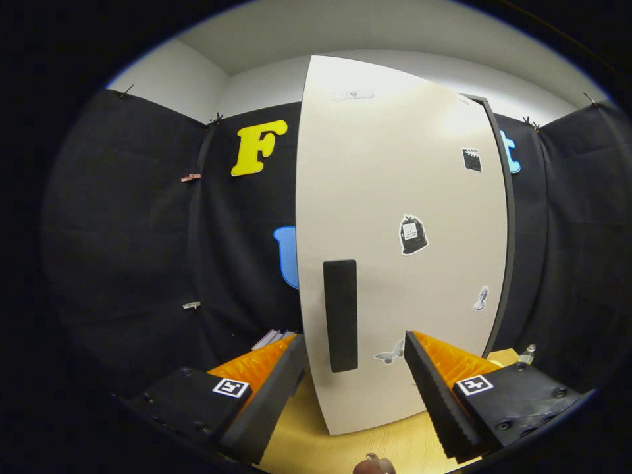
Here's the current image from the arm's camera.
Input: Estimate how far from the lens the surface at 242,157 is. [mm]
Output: 959 mm
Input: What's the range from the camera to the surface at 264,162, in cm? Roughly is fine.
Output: 93 cm
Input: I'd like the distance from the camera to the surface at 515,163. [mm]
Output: 637 mm
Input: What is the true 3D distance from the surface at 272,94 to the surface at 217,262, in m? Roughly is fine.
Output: 1.07 m
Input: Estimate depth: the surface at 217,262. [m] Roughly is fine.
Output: 1.00 m
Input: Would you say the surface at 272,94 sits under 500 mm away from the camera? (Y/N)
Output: N
